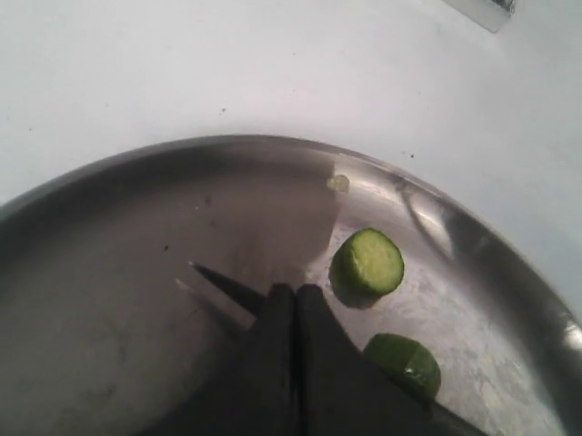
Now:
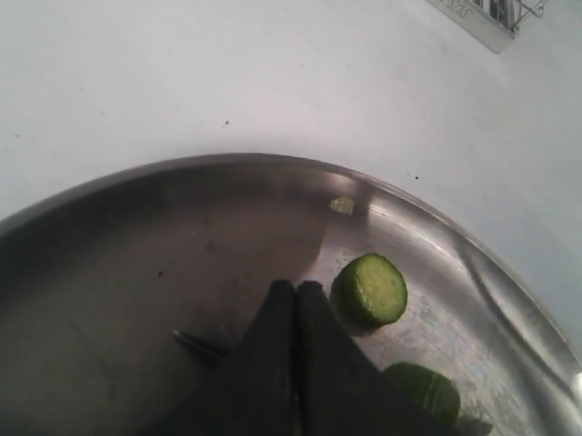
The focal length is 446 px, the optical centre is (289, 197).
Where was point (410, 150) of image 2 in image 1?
[406, 128]
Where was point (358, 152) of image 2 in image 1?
[354, 132]
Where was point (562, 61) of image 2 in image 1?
[563, 37]
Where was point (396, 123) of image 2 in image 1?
[391, 105]
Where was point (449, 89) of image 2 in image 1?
[445, 70]
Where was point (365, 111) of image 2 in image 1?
[360, 94]
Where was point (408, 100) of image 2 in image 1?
[403, 82]
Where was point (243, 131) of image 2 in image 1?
[241, 118]
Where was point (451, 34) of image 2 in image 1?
[445, 17]
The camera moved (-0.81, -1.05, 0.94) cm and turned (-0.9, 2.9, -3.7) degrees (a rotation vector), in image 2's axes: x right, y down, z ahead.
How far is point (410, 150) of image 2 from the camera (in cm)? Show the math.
In image 1: (406, 128)
Lens distortion: small
With the camera's turn undone = (406, 128) rotated by (0.9, -2.9, 3.7) degrees = (387, 129)
Shift in x = 387 - 410 = -23 px
Pixels from centre = 387 - 289 = 98 px
Depth = (focal length * move right - pixels from centre * move ahead) / shift = (446 * (-0.81) - 98 * 0.94) / (-23) = (-361.26 - 92.12) / (-23) = -453.38 / (-23) = 19.7 cm
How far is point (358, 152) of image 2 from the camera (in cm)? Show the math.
In image 1: (354, 132)
Lens distortion: small
With the camera's turn undone = (354, 132) rotated by (0.9, -2.9, 3.7) degrees = (335, 129)
Shift in x = 335 - 358 = -23 px
Pixels from centre = 335 - 289 = 46 px
Depth = (focal length * move right - pixels from centre * move ahead) / shift = (446 * (-0.81) - 46 * 0.94) / (-23) = (-361.26 - 43.24) / (-23) = -404.5 / (-23) = 17.6 cm
